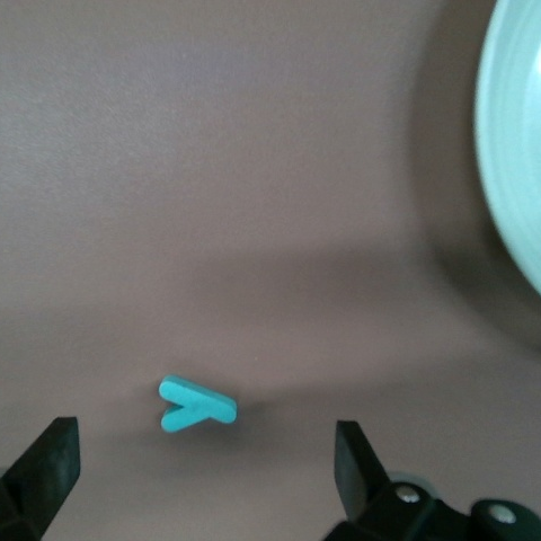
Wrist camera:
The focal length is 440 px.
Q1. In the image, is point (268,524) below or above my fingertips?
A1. below

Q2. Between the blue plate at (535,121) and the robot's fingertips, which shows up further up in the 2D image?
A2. the blue plate at (535,121)

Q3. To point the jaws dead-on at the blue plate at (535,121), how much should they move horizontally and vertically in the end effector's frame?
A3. 12.3 cm right and 11.6 cm up

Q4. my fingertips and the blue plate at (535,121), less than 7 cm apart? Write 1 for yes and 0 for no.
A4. 0

